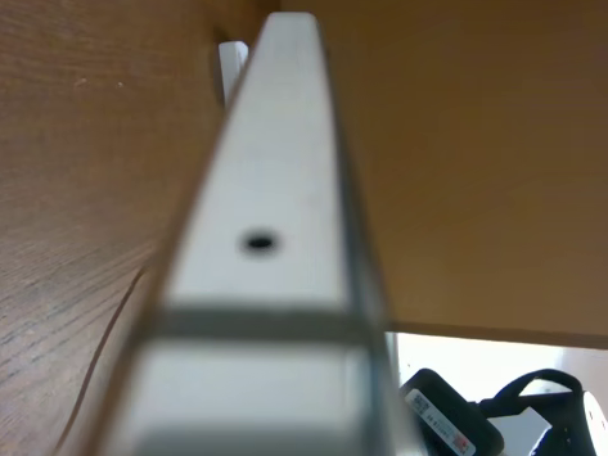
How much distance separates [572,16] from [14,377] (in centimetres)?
92.3

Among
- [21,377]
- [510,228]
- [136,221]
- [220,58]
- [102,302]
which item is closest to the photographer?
[21,377]

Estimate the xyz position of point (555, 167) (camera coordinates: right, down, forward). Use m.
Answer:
(0.484, -0.116, 0.804)

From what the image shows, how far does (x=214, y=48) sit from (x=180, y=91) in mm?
127

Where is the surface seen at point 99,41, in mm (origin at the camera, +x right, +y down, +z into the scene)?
(-160, -146, 322)

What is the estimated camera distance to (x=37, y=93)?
26.3cm

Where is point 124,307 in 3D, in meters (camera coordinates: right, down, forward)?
(-0.148, 0.066, 0.340)

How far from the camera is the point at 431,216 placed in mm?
871

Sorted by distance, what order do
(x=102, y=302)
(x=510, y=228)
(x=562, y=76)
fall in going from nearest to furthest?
(x=102, y=302) < (x=562, y=76) < (x=510, y=228)

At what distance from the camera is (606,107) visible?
29.92 inches

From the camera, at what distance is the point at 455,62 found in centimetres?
77.6

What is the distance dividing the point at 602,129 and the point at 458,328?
0.487 m

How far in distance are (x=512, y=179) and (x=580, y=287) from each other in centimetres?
28.2

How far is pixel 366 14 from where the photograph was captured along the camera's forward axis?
781 mm

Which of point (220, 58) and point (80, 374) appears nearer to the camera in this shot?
point (80, 374)

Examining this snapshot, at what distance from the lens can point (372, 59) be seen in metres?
0.801

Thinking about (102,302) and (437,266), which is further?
(437,266)

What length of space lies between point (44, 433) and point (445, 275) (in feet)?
2.642

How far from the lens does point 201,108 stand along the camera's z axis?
0.493 m

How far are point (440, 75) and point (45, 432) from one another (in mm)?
793

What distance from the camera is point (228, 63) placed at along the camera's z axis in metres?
0.553

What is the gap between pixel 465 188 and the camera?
2.763 ft
